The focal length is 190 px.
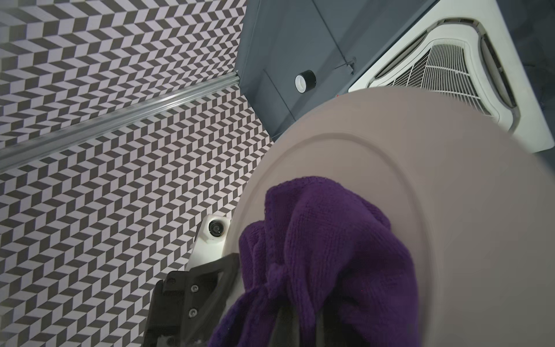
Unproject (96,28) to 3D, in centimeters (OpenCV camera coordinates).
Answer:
(-34.4, -25.6, 35.0)

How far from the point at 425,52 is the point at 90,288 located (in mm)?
1393

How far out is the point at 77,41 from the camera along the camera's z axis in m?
0.352

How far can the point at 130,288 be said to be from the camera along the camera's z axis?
21.31 inches

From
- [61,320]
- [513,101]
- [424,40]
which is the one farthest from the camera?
[424,40]

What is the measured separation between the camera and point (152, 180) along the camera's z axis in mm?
602

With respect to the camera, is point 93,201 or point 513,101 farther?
point 513,101

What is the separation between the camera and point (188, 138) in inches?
26.13

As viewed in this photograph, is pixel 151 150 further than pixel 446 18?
No

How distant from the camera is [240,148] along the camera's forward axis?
74.2cm

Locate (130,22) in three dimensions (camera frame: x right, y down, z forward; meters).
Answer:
(-0.302, -0.284, 0.374)

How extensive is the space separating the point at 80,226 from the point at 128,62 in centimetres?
41.6

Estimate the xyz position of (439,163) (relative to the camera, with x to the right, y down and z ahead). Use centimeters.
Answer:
(6.3, -0.7, 8.0)

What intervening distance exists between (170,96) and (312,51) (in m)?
1.346

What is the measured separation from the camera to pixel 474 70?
29.40 inches

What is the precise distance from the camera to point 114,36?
379mm

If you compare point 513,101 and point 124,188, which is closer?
point 124,188

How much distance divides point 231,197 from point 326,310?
666 mm

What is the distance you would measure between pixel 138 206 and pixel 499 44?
4.303 ft

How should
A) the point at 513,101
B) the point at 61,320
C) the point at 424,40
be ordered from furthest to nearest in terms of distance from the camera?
the point at 424,40, the point at 513,101, the point at 61,320

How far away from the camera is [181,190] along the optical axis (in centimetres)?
63.1

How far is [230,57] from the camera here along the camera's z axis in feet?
2.132

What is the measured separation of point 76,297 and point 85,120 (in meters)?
0.425
